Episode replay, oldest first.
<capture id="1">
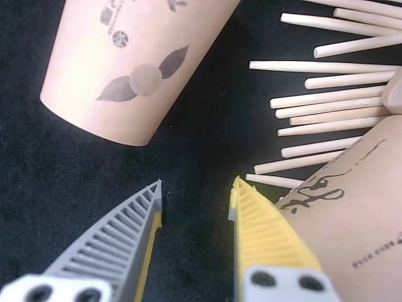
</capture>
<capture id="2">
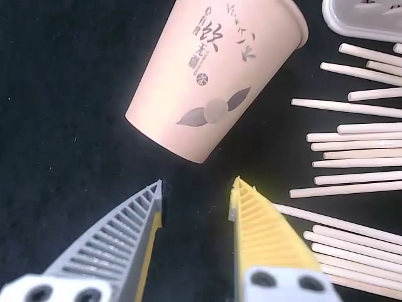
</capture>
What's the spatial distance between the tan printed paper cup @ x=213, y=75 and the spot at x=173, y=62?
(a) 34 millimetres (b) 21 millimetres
b
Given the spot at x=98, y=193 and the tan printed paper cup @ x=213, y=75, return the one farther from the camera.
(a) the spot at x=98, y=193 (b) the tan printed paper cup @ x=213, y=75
a
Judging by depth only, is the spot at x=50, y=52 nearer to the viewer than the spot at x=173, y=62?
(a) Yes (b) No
b
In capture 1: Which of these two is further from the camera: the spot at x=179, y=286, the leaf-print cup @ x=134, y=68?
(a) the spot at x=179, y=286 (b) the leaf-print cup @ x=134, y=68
a
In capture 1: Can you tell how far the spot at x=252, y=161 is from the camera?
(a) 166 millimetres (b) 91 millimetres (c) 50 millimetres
a
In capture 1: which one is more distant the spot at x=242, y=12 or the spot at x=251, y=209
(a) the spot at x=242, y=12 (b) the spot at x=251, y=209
a
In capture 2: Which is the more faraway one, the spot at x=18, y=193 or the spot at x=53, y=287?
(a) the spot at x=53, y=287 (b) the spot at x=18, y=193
b
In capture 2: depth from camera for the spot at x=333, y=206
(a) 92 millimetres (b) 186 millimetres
b
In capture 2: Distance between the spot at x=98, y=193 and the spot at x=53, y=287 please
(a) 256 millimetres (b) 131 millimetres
b
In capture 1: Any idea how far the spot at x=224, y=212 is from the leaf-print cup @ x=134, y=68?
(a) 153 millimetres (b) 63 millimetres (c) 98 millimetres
c
